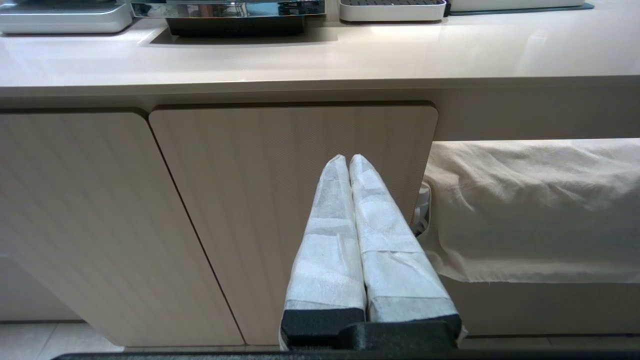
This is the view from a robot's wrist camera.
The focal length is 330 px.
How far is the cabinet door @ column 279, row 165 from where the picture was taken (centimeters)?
50.7 centimeters.
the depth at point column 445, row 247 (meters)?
It's roughly 0.773 meters from the lens.
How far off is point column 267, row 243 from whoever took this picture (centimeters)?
Its depth is about 64.4 centimeters.
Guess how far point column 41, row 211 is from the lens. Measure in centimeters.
Looks like 58.4 centimeters.
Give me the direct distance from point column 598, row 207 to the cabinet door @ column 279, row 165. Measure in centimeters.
~74.4 centimeters
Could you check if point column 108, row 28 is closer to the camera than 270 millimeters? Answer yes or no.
No
